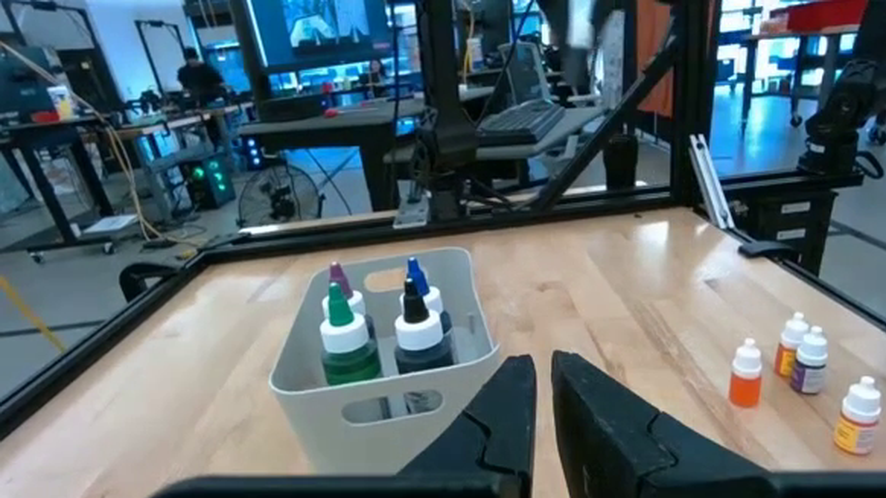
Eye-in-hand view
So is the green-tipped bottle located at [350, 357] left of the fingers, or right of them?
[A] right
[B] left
B
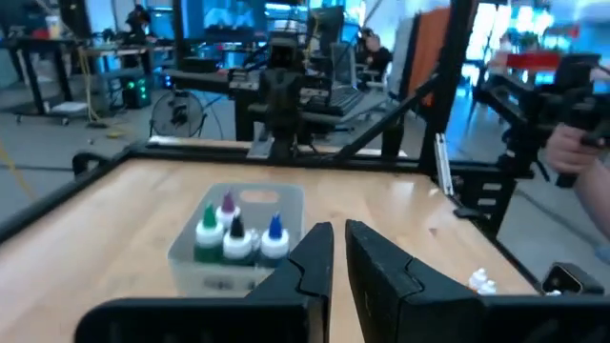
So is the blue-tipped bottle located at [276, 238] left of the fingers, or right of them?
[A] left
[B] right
A
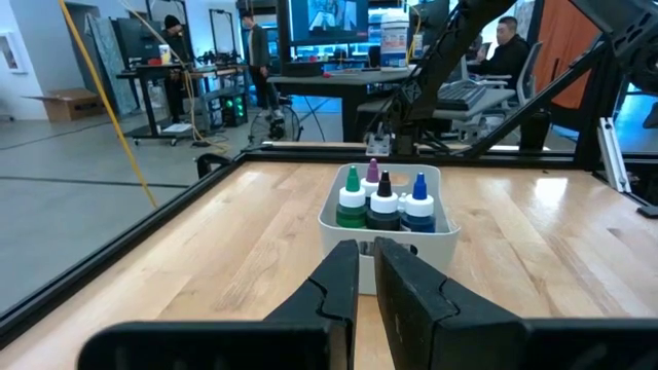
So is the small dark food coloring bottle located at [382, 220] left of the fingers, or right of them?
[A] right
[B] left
A
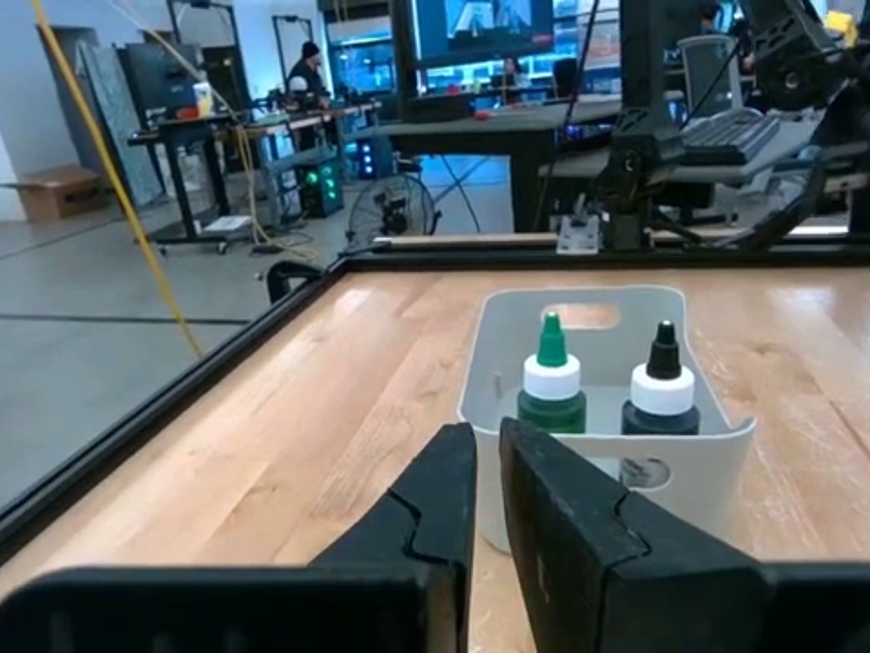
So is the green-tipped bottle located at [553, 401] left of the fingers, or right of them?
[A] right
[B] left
A
